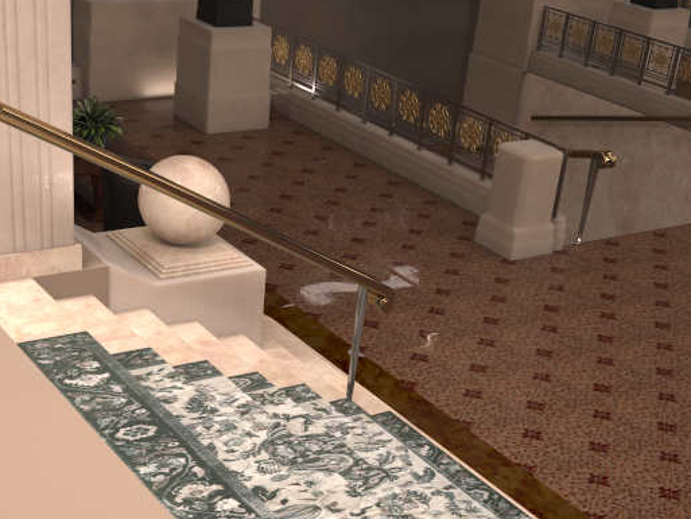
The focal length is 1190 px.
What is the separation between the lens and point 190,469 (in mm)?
4321

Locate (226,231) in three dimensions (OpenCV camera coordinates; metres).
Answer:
(-0.93, -0.21, 9.44)

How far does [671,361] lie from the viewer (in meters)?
7.99

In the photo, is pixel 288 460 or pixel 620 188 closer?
pixel 288 460

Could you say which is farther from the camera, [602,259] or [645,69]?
[645,69]

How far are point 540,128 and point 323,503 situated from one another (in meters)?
11.6

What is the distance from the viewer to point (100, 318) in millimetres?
5781

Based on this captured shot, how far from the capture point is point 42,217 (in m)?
5.78

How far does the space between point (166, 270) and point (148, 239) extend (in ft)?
1.36

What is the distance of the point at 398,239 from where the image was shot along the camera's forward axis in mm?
9646

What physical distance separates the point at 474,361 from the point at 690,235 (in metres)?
3.58

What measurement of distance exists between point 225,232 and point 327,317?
1659 mm

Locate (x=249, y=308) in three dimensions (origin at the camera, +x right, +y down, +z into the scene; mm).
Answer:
(-534, 270, 6661)

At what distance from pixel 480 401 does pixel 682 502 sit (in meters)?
1.39

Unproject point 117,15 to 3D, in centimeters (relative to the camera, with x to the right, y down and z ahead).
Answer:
(-228, -240, 1237)

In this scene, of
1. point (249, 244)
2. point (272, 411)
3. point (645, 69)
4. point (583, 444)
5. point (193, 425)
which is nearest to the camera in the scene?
point (193, 425)

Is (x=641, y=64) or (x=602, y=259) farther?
(x=641, y=64)

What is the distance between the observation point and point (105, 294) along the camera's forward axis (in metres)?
6.09

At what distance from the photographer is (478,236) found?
9.72m

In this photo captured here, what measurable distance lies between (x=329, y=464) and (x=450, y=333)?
2.99 meters

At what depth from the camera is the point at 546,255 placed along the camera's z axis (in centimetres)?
964

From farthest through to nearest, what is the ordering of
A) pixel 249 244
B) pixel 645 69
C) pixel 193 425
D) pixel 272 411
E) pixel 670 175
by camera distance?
1. pixel 645 69
2. pixel 670 175
3. pixel 249 244
4. pixel 272 411
5. pixel 193 425

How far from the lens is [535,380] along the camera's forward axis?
7515mm
